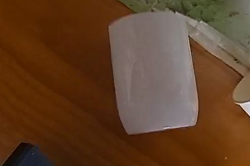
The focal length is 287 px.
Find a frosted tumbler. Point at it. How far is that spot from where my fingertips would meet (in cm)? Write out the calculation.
Where the fingertips would meet: at (158, 137), depth ≈ 13.1 cm
Frosted tumbler: at (154, 74), depth ≈ 20.9 cm
Ahead = object depth − fingertip depth = 20.9 − 13.1 = 7.8 cm
Right of the fingertips ≈ -0.3 cm
Down from the fingertips ≈ -2.7 cm
Straight-line distance = √(ahead² + right² + down²) = √(7.8² + (-0.3)² + (-2.7)²) = 8.3 cm
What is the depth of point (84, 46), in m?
0.25
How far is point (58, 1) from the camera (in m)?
0.26
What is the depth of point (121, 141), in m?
0.24
